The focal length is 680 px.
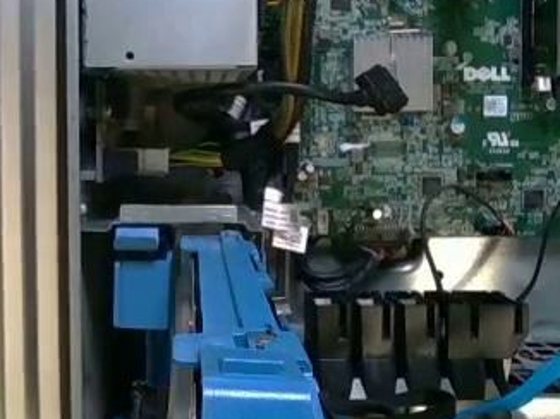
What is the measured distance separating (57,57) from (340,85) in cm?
16.6

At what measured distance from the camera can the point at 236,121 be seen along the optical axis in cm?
38.7

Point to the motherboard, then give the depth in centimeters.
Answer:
(517, 67), 40.3 centimeters

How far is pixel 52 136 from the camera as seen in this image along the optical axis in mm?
398

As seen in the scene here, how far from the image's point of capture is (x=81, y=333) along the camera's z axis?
0.793ft

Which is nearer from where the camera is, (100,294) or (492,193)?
(100,294)

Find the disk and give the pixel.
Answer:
(182, 404)

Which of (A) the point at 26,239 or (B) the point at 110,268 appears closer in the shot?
(B) the point at 110,268

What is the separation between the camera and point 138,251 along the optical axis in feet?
0.83

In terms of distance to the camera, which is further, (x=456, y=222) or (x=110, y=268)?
(x=456, y=222)

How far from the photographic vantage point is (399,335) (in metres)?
0.34

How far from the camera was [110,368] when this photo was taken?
307 mm

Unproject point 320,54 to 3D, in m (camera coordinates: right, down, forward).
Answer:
(0.023, -0.089, 0.389)

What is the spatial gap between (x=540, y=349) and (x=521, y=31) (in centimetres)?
18.0

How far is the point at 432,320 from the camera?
336 mm

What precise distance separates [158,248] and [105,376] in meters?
0.09

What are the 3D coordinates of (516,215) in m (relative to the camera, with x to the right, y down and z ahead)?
(0.133, 0.003, 0.413)

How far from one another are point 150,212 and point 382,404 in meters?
0.11

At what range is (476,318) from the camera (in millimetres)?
338
